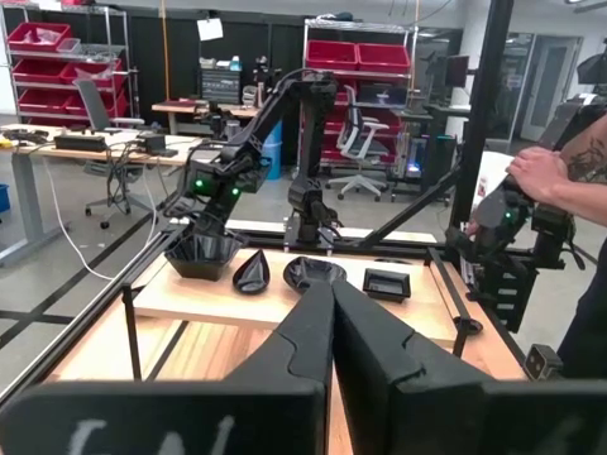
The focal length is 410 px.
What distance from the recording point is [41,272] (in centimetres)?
250.1

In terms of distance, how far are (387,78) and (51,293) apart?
11.041 ft

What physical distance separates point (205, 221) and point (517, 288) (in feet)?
2.59

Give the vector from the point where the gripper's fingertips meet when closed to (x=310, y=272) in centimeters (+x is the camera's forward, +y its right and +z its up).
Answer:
(44.2, 0.1, -4.0)

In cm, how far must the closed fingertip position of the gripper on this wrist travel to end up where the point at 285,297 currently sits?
43.4

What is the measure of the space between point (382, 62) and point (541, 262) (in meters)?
3.45

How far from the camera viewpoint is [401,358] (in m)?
0.07

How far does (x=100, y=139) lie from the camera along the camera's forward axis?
221.9 cm

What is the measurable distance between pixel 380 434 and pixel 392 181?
4.38 m

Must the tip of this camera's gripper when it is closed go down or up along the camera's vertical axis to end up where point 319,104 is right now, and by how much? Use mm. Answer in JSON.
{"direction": "up", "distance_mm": 295}

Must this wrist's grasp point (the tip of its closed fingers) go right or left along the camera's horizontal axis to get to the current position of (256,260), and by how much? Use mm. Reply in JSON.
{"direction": "left", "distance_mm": 75}

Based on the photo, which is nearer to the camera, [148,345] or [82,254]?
[148,345]

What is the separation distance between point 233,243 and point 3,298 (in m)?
2.27

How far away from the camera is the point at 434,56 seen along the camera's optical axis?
3882mm

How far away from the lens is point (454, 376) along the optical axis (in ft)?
0.20

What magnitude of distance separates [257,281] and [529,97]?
5219mm

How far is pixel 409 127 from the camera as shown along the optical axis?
4104 millimetres

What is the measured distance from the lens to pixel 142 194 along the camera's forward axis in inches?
141.40

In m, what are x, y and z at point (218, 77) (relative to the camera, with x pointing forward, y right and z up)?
(4.475, -0.936, 1.640)

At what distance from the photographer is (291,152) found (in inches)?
178.85

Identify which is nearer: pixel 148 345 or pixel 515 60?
pixel 148 345

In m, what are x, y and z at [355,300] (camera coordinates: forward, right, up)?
(0.091, 0.012, -0.016)

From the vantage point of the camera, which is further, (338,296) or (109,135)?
(109,135)

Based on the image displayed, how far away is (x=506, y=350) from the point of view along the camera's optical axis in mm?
703

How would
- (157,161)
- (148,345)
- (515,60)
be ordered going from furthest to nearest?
(515,60), (157,161), (148,345)

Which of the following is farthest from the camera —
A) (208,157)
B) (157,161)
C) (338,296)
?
(157,161)

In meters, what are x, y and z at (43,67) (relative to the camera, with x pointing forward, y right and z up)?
(4.329, -2.792, 1.718)
